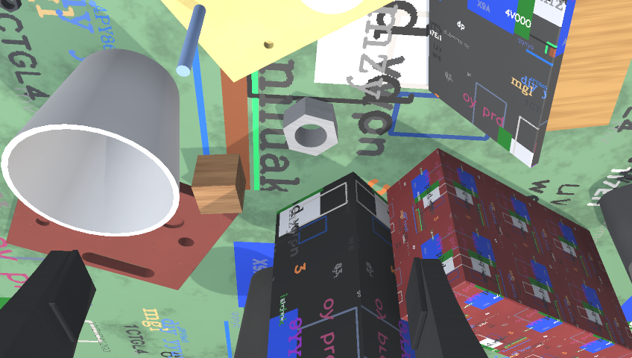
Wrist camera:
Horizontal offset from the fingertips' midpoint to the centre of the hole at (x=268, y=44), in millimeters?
45
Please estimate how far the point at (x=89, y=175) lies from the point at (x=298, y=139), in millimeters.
130
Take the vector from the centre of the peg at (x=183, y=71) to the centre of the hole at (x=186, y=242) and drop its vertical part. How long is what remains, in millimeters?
229
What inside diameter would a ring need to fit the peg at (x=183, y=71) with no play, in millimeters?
6
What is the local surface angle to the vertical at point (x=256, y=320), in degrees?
6
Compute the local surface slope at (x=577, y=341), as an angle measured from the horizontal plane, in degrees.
0
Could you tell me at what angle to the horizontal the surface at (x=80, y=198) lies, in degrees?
80
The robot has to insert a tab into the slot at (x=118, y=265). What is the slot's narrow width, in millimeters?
16
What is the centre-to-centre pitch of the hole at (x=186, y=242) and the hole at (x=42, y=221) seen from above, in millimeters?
111
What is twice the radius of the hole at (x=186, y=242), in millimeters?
13
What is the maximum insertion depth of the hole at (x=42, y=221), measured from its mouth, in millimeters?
4
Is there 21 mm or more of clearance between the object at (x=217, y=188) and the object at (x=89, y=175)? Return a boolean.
true
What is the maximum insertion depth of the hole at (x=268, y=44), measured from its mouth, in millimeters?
5
